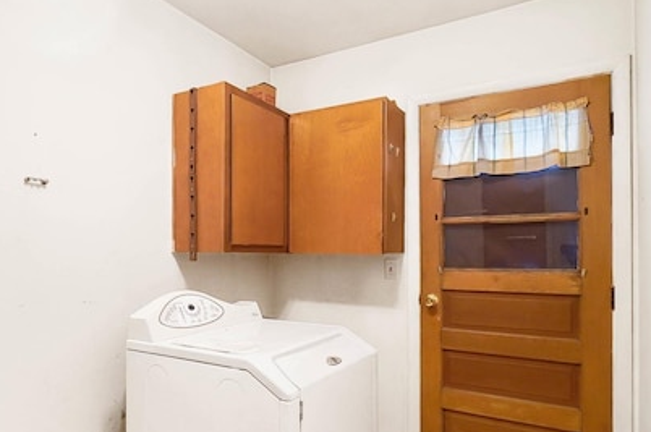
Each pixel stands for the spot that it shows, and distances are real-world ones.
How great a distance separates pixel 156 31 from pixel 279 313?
71.4 inches

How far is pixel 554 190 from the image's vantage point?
2.41m

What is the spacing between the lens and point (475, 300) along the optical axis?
2.49 m

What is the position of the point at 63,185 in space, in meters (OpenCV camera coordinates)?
(-1.03, -0.12, 1.70)

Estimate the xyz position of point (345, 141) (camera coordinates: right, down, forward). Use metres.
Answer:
(0.09, -0.38, 2.50)

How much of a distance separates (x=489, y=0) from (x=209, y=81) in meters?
1.48

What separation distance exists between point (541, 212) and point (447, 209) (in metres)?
0.44

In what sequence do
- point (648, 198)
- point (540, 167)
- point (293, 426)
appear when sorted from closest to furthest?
point (293, 426) → point (648, 198) → point (540, 167)

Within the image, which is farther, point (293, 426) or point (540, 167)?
point (540, 167)

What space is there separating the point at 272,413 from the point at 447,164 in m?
1.74

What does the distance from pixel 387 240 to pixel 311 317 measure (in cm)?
81

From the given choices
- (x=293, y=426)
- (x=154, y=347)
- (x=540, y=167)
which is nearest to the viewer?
(x=293, y=426)

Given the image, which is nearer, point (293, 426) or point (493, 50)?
point (293, 426)

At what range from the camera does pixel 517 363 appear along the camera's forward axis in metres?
2.39

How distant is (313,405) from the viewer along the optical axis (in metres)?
1.42

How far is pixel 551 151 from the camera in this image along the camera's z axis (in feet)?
7.88

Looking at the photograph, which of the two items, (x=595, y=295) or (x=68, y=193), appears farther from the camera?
(x=595, y=295)

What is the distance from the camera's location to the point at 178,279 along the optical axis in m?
2.23

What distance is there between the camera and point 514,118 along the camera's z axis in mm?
2486

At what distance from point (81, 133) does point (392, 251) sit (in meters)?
1.61

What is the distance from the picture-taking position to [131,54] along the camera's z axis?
6.73 feet

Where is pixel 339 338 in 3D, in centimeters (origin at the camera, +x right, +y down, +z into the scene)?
(5, 51, 187)

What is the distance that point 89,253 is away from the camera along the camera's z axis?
1779 millimetres
